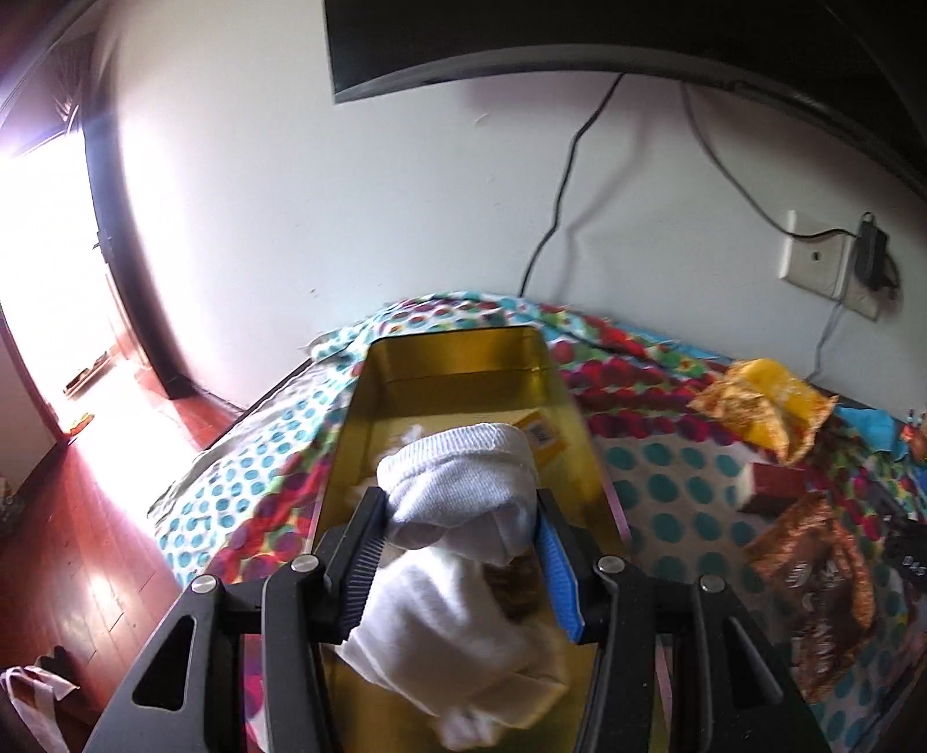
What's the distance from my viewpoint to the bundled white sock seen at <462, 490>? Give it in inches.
4.1 inches

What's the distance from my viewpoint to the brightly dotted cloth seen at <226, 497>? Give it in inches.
17.1 inches

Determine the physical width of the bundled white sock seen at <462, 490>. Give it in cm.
4.7 centimeters

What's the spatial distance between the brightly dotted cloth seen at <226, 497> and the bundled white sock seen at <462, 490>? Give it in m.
0.491 meters

